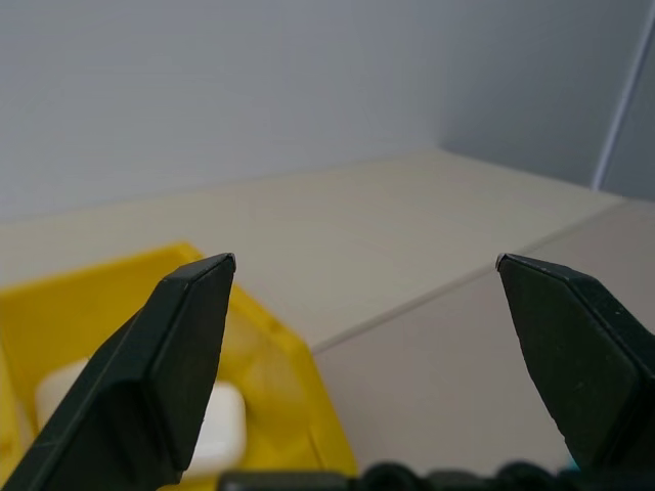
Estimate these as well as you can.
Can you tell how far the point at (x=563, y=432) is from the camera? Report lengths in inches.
3.0 in.

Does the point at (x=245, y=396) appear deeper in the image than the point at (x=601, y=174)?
No.

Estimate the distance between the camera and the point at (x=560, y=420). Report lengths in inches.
3.0 in.

